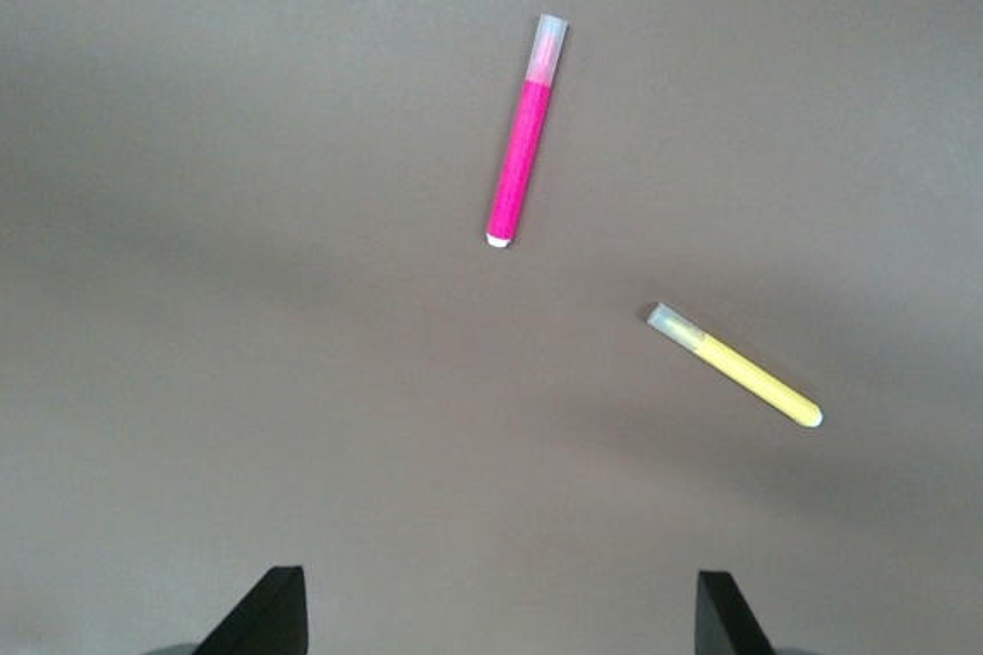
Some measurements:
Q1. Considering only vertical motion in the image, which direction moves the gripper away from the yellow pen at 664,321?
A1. down

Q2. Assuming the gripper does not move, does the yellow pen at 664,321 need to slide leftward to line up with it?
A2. yes

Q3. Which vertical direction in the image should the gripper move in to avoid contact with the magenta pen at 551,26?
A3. down

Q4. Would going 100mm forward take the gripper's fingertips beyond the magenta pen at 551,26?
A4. no

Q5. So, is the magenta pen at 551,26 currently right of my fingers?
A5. yes

